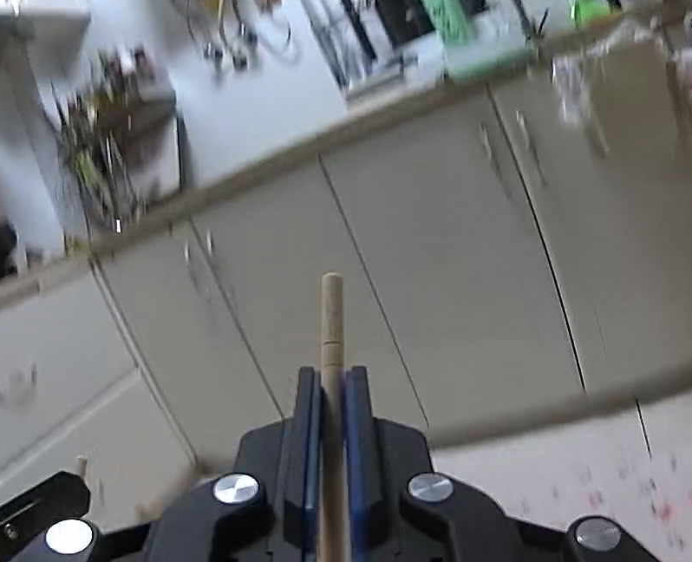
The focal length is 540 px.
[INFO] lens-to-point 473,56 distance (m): 1.41
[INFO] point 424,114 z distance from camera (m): 0.98
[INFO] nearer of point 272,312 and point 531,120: point 531,120
